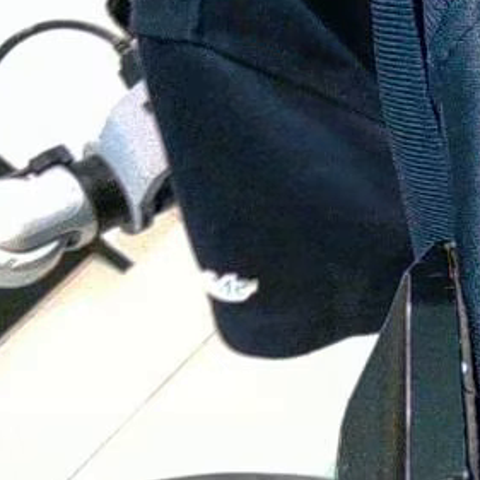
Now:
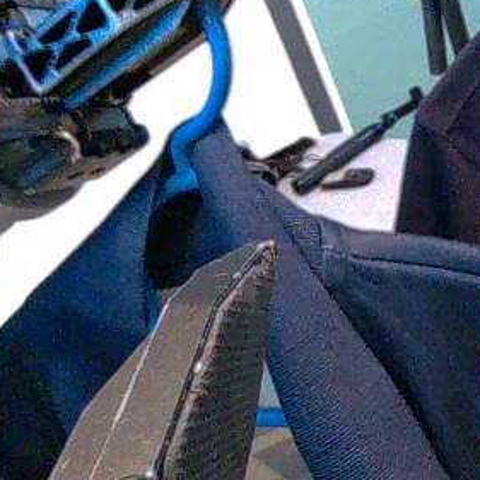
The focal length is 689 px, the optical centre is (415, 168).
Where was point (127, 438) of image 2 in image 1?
on the gripper
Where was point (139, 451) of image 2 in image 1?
on the gripper
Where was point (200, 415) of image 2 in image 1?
on the gripper
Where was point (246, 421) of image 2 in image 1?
on the gripper
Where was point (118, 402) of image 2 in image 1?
on the gripper
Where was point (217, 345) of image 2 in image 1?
on the gripper
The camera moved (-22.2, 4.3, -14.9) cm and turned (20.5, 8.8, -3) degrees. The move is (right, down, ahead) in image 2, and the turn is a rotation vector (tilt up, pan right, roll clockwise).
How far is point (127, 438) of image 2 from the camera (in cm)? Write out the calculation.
Match in image 1: it moves with the camera, so can't triangulate
Estimated depth: about 7.0 cm
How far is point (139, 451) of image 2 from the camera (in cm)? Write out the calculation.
Match in image 1: it moves with the camera, so can't triangulate
Estimated depth: about 6.8 cm
